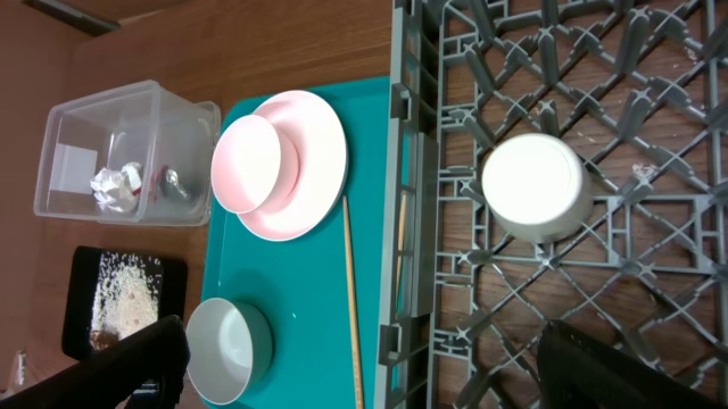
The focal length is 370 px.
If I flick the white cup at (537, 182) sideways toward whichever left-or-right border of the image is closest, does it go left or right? right
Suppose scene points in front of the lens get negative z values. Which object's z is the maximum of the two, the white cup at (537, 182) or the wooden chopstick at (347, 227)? the white cup
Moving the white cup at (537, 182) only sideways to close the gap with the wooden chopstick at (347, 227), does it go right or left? left
